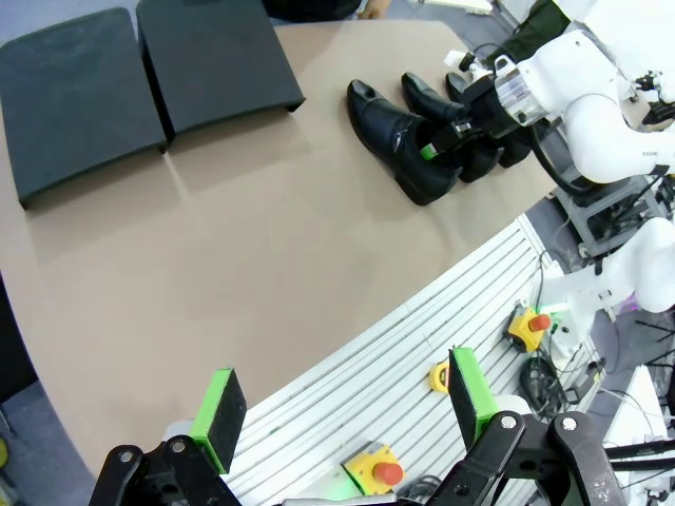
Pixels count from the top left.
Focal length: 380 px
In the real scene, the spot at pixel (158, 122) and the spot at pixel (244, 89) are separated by 13.9 cm, point to point.
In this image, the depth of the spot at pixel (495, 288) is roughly 87.0 cm.
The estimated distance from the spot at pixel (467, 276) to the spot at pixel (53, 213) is 81.2 cm.
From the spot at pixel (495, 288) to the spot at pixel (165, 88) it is 80.2 cm.
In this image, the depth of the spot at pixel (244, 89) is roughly 51.2 cm.
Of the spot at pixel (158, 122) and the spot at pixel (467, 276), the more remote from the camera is the spot at pixel (467, 276).
